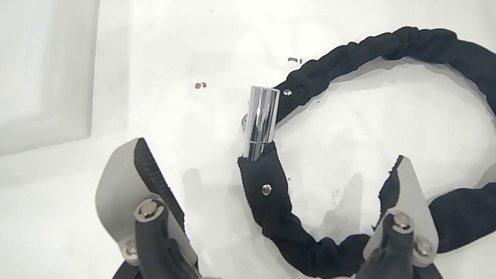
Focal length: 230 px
- How wide is the chrome cylinder, so I know how far to open the claw? Round it.
- Probably around 2 centimetres.
- I need the length of the chrome cylinder. Round it.
- 4 centimetres, roughly.
